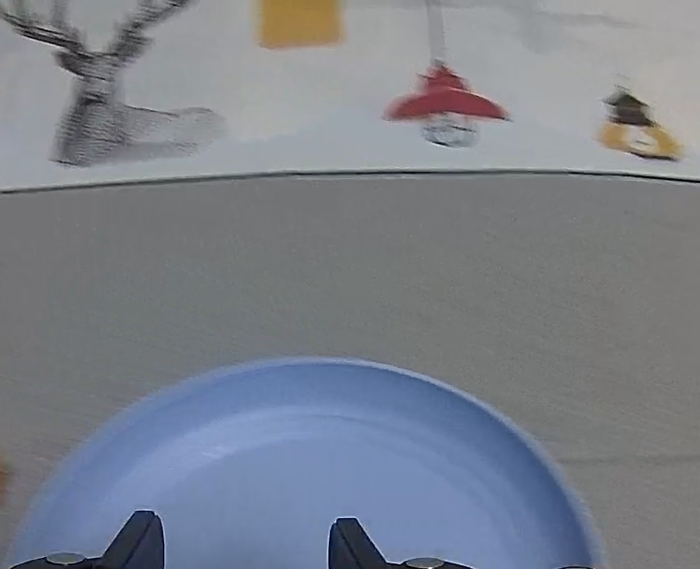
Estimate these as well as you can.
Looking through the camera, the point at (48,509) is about 21.9 cm away.
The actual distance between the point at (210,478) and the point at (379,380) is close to 7.6 cm.
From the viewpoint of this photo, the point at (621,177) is 41.8 cm away.
